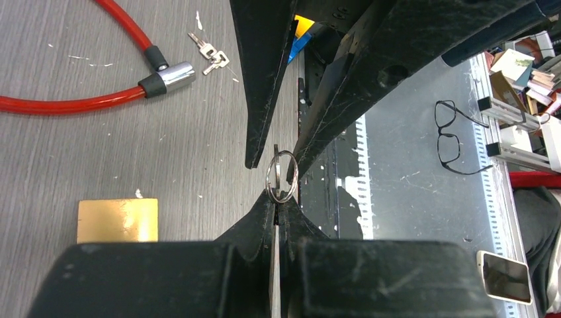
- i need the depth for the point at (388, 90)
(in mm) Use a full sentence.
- In this image, the depth of the point at (388, 90) is roughly 92mm.
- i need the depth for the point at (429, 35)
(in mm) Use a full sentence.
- In this image, the depth of the point at (429, 35) is roughly 71mm.
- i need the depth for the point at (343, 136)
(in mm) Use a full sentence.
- In this image, the depth of the point at (343, 136) is roughly 442mm.
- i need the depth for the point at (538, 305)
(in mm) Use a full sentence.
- In this image, the depth of the point at (538, 305) is roughly 768mm.
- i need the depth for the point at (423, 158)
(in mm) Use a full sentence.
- In this image, the depth of the point at (423, 158) is roughly 526mm.
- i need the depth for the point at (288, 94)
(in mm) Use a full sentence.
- In this image, the depth of the point at (288, 94) is roughly 414mm.
